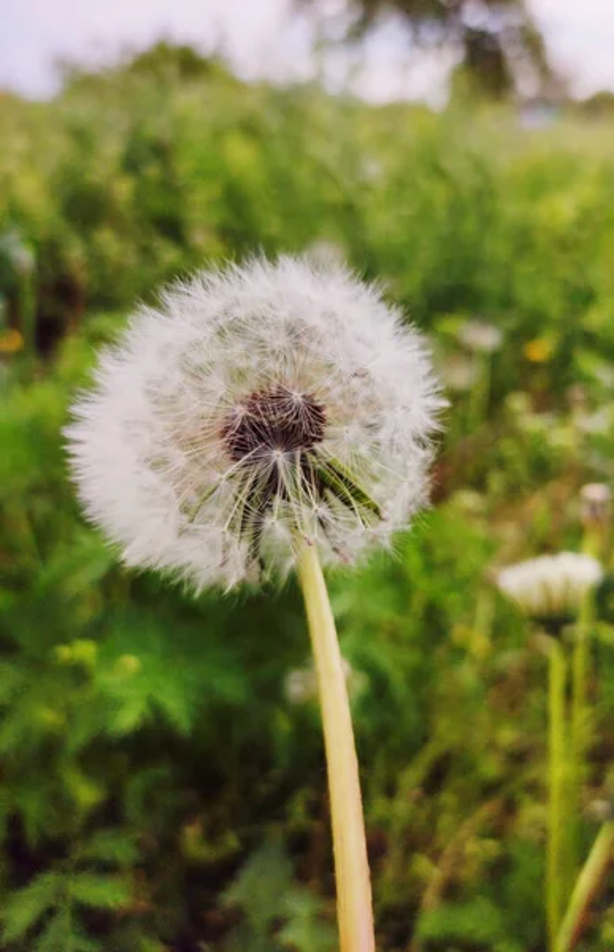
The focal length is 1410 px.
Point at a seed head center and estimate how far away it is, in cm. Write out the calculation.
Position in the image: (273, 424)
Endpoints: (222, 437), (324, 413)
Span in the image = √((324 − 222)² + (437 − 413)²) = 105 px
True span ≈ 1.4 cm
Depth = focal length × true span ÷ span in the image = 1410 × 1.4 ÷ 105 = 18.8 cm
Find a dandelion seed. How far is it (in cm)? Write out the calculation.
Position in the image: (257, 422)
Endpoints: (80, 486), (429, 362)
Span in the image = √((429 − 80)² + (486 − 362)²) = 370 px
True span ≈ 5.0 cm
Depth = focal length × true span ÷ span in the image = 1410 × 5.0 ÷ 370 = 19.1 cm
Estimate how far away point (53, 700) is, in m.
0.248
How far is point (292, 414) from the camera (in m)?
0.183
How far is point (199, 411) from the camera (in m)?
0.187
